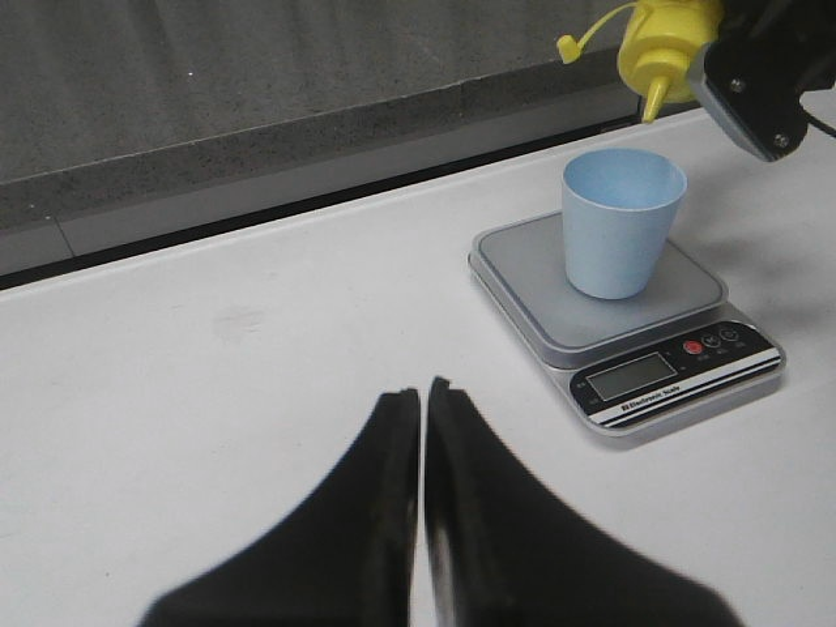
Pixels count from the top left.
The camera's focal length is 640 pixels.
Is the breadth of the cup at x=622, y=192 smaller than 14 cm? yes
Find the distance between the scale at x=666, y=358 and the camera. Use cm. 42.4 cm
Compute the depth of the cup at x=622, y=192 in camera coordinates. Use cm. 44.8 cm
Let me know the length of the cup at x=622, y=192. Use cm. 9.9 cm
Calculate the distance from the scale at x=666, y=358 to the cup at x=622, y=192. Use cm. 11.7 cm
